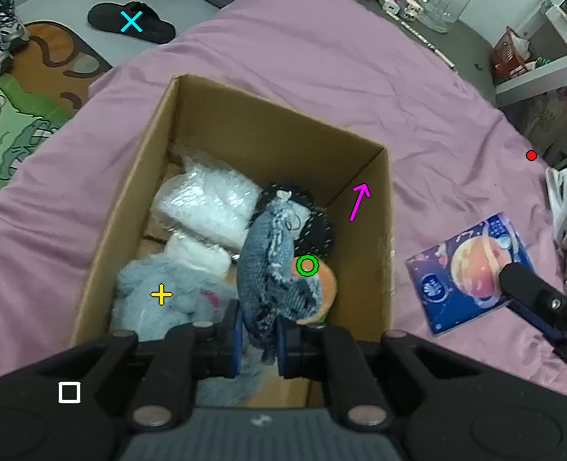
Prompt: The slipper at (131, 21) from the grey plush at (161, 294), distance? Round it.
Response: Approx. 1.02 m.

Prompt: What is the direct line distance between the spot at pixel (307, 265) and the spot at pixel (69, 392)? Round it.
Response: Approx. 0.21 m.

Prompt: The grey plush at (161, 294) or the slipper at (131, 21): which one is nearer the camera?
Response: The grey plush.

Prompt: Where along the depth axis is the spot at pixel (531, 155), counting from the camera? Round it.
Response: Approx. 0.52 m.

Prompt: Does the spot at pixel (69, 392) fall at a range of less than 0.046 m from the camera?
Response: No.

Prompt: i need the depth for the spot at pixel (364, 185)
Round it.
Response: Approx. 0.27 m.

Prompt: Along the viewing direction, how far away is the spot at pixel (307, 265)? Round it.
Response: Approx. 0.26 m.

